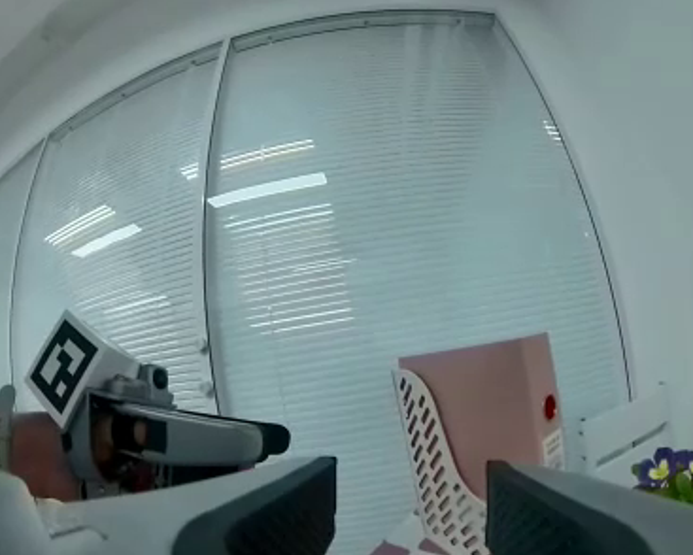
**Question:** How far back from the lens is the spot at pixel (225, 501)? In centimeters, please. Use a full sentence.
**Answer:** The estimated depth of the spot at pixel (225, 501) from the camera is 5.7 centimeters.

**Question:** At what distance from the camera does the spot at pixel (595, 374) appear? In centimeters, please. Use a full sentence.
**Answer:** The range from the camera to the spot at pixel (595, 374) is 52.2 centimeters.

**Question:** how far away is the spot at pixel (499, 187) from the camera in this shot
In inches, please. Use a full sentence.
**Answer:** In this image, the depth of the spot at pixel (499, 187) is roughly 26.9 inches.

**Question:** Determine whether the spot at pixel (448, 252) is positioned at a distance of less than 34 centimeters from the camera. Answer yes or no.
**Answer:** no

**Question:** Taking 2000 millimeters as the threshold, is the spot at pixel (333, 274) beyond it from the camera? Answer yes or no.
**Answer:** no

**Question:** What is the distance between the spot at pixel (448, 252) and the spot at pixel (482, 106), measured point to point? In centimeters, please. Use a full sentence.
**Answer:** In the real scene, the spot at pixel (448, 252) and the spot at pixel (482, 106) are separated by 50.4 centimeters, point to point.

